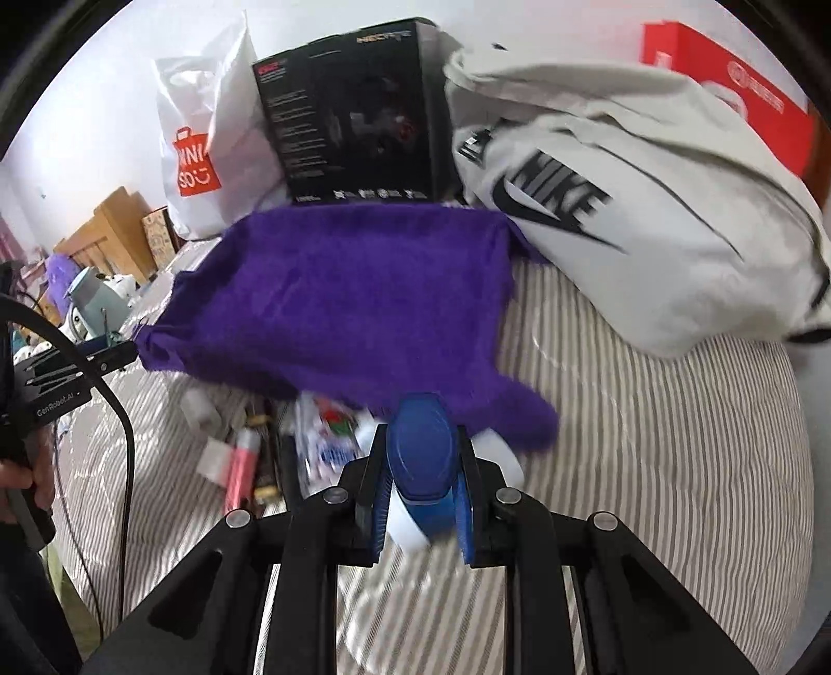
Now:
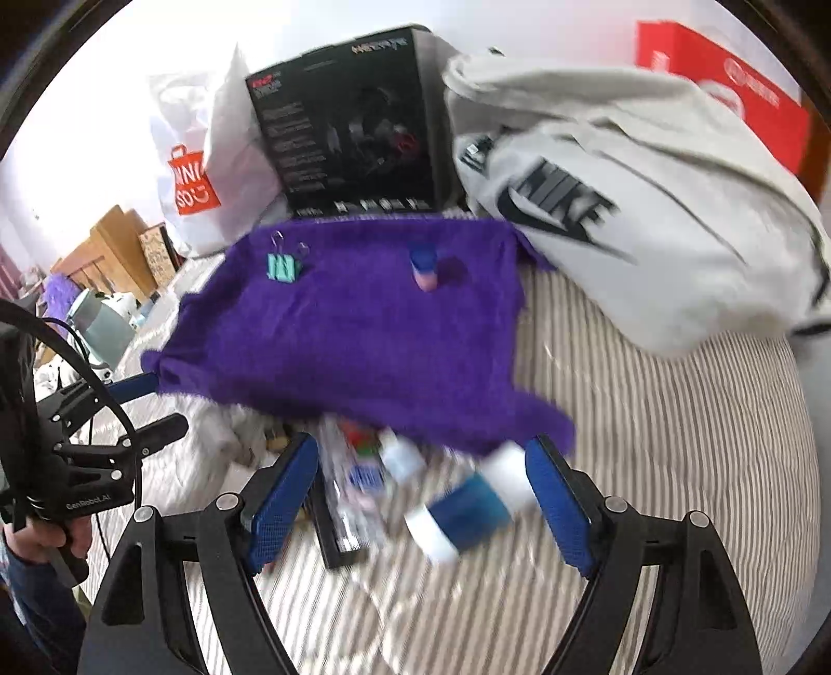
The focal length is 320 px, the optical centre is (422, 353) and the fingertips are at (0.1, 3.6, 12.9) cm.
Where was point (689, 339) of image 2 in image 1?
[682, 337]
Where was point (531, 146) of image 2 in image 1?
[527, 138]
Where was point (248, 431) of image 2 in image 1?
[229, 407]
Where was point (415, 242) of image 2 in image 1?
[408, 228]
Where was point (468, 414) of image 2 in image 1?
[448, 397]
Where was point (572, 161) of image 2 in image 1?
[567, 152]
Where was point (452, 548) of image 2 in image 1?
[422, 535]
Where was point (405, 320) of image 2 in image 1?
[392, 303]
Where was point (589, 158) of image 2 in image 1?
[584, 150]
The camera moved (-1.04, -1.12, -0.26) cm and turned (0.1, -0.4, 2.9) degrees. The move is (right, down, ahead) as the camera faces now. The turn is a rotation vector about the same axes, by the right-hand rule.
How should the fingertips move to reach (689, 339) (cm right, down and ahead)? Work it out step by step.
Match in image 1: (682, 337)
Lens distortion: too large to triangulate
Estimated depth: about 17.6 cm
Right of the camera: about 19.9 cm
Down from the camera: about -1.0 cm
From the fingertips = (right, down, depth) - fingertips = (19.9, -1.0, 17.6) - (0.1, 3.6, 12.9) = (19.8, -4.6, 4.7) cm
Between the fingers? no
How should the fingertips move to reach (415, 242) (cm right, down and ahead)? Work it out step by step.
Match in image 1: (408, 228)
Lens distortion: small
With the camera's turn undone = (408, 228) rotated by (-0.1, 0.4, -2.9) degrees = (404, 229)
Parallax in y = 229 - 242 = -13 px
Pixels from centre = 229 - 353 = -124 px
Depth = (focal length * move down - pixels from centre * move ahead) / parallax = (320 * (-1.12) - (-124) * (-0.26)) / (-13) = (-358.4 - 32.24) / (-13) = -390.64 / (-13) = 30.0 cm
Right of the camera: about -0.7 cm
Down from the camera: about -10.9 cm
From the fingertips = (right, down, depth) - fingertips = (-0.7, -10.9, 30.0) - (0.1, 3.6, 12.9) = (-0.8, -14.5, 17.1) cm
Between the fingers? no
